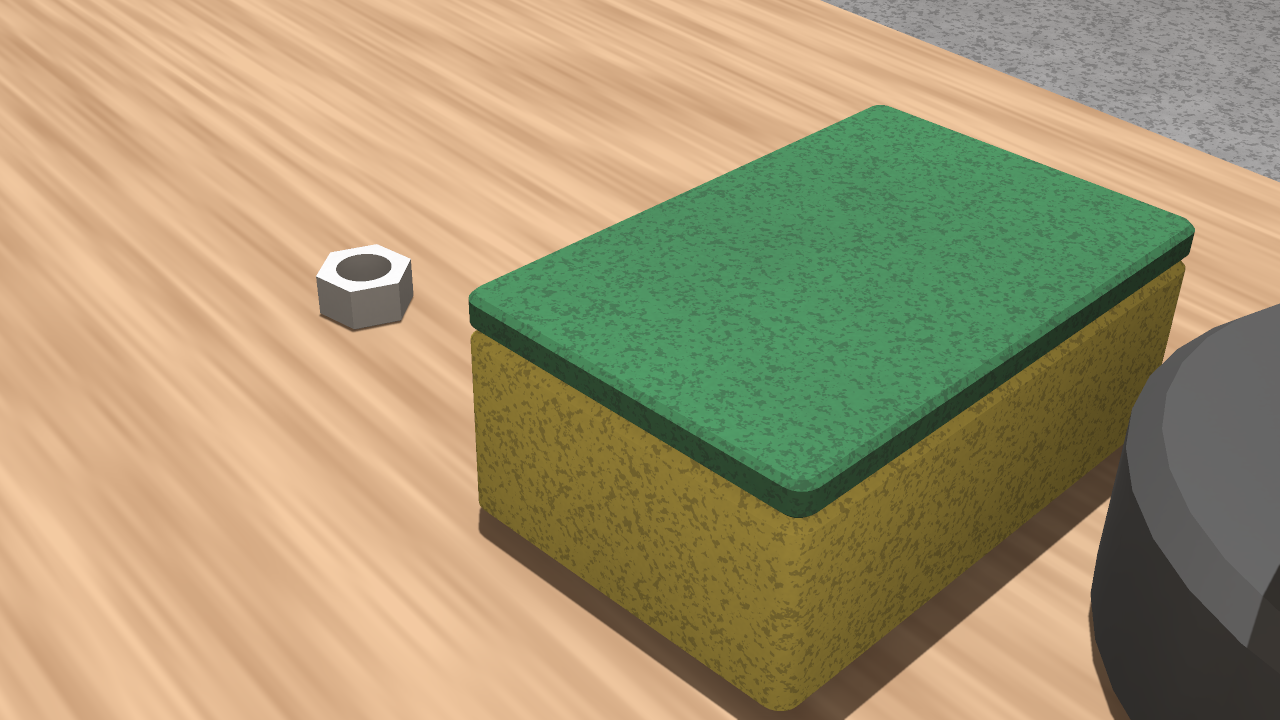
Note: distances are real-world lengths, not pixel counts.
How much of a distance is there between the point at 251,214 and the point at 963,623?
180 mm

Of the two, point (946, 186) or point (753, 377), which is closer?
point (753, 377)

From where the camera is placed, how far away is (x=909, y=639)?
0.22 m

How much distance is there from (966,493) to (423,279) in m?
0.13

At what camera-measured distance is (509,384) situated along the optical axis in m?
0.22

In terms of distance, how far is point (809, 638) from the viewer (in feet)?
0.66

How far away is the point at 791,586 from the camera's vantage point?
0.20m

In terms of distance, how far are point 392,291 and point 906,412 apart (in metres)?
0.12

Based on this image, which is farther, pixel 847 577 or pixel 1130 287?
pixel 1130 287

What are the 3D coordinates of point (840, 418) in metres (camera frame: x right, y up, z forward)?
(0.026, -0.008, 0.198)

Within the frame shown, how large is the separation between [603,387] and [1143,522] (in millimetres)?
73

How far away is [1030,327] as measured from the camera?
217mm

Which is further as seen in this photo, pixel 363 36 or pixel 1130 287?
pixel 363 36

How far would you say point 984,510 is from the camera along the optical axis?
0.747 feet

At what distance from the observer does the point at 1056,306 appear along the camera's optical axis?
222mm

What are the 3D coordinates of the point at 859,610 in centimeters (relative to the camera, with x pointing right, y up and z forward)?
(3.0, -3.4, 21.0)

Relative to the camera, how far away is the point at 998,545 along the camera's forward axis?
24.0cm
